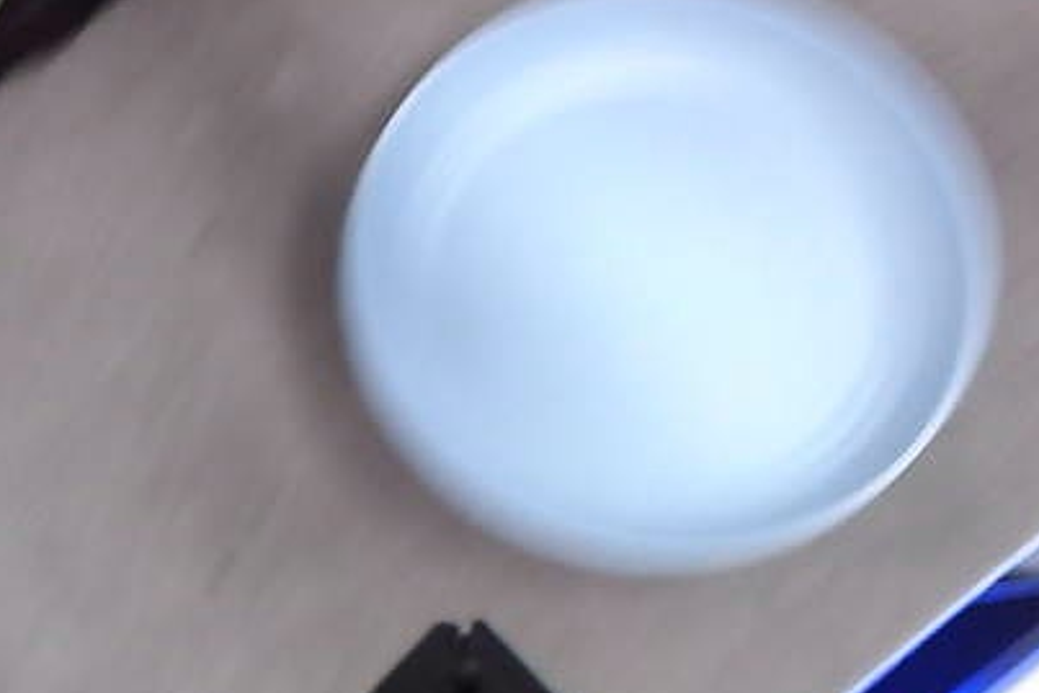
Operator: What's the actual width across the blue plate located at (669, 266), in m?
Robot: 0.201 m
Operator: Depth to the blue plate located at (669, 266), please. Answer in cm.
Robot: 38.7 cm
